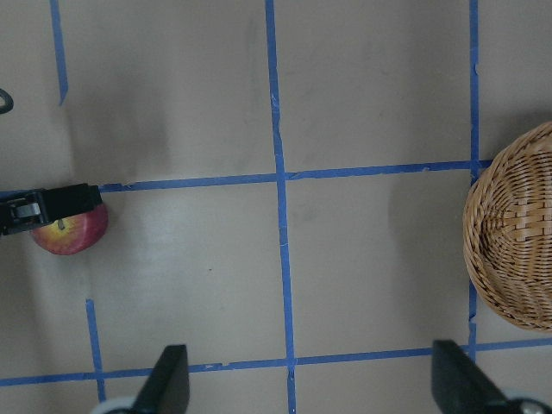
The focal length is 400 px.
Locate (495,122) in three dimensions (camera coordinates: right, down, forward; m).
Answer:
(0.260, -0.100, 0.482)

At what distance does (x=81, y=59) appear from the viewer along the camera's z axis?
1.496ft

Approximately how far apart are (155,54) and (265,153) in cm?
16.8

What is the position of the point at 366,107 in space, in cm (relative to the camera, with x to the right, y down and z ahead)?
(10.1, -11.5, 47.5)

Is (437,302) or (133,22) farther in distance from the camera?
(437,302)

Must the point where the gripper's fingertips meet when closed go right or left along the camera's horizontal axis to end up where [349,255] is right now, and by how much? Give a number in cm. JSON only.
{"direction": "right", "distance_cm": 7.5}

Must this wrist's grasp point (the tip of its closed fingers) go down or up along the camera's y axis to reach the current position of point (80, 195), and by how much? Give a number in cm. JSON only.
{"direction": "up", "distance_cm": 6.9}

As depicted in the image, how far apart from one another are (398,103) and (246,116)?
183 millimetres

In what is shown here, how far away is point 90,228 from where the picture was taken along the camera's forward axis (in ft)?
1.408

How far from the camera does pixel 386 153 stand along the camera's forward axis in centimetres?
48.3

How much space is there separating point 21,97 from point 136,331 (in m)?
0.312

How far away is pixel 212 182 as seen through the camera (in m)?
0.481

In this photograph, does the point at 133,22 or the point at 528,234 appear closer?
the point at 133,22

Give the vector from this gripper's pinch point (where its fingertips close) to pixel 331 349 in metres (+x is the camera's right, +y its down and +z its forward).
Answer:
(0.054, 0.128, 0.356)

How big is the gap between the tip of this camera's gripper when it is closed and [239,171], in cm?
34.1

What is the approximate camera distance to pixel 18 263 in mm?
486

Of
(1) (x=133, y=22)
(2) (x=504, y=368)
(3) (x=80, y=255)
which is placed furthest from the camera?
(2) (x=504, y=368)

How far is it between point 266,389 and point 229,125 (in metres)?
0.341

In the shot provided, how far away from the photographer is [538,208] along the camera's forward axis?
0.483 m

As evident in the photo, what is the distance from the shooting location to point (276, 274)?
49.9cm

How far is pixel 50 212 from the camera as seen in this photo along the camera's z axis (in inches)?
13.59

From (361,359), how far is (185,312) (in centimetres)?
23.5

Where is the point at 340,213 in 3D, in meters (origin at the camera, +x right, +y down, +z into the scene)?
(0.073, 0.011, 0.491)

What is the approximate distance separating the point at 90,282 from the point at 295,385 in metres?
0.291

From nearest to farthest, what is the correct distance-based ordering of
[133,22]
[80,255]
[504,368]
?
[133,22] → [80,255] → [504,368]

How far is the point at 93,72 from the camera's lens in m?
0.459

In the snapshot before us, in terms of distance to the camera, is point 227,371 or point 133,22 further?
point 227,371
